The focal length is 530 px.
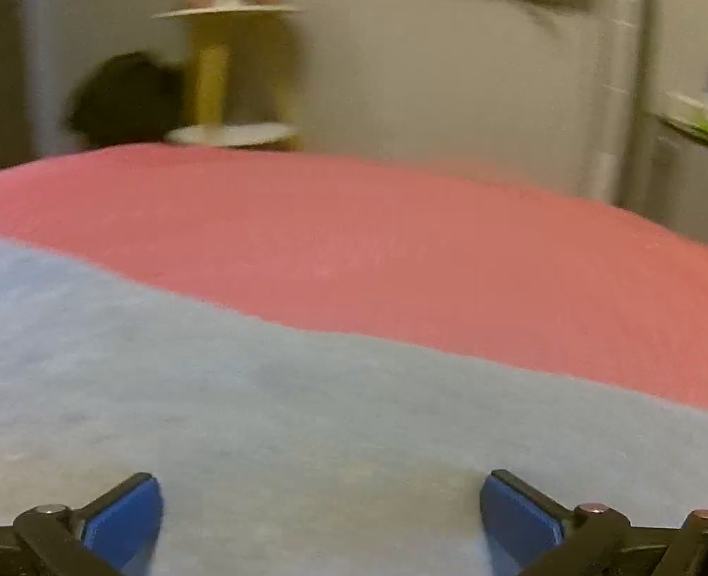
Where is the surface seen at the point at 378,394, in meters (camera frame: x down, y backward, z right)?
(0.036, -0.180, 0.009)

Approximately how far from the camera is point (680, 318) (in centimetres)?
27.6

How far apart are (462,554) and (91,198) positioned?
405mm

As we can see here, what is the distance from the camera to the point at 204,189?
0.42m

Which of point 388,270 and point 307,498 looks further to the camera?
point 388,270

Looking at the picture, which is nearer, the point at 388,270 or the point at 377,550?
the point at 377,550

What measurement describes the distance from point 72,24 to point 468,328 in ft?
7.44

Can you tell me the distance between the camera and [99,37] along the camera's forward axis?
179.2cm

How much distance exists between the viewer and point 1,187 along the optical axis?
0.45m

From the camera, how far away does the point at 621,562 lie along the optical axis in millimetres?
79

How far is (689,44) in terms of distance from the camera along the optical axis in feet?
4.13

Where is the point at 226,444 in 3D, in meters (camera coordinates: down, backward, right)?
(0.049, -0.159, -0.040)

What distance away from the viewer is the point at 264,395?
17.8 cm

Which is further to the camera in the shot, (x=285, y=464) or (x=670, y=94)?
(x=670, y=94)

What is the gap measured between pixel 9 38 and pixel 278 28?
53.11 inches

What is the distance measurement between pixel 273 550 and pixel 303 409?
0.180 feet

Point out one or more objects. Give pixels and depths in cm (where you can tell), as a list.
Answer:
- dark bag (125, 103): 148.0 cm
- red bedspread (458, 251): 32.9 cm
- yellow shelf stand (231, 76)
- grey pants (190, 393): 17.7 cm

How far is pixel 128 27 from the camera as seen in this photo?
175.2cm
